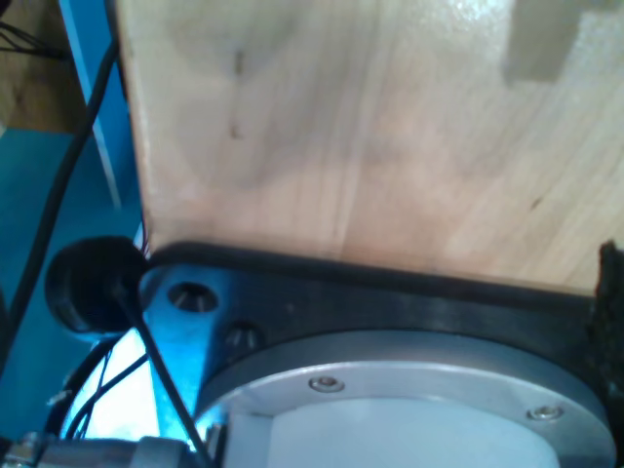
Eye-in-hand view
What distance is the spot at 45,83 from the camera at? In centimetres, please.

roughly 129.8 centimetres

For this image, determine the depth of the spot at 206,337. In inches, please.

roughly 5.8 inches

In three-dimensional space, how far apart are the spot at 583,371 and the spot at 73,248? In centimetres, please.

roughly 12.5 centimetres

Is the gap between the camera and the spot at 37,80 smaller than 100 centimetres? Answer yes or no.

no

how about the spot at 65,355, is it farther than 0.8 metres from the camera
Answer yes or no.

yes

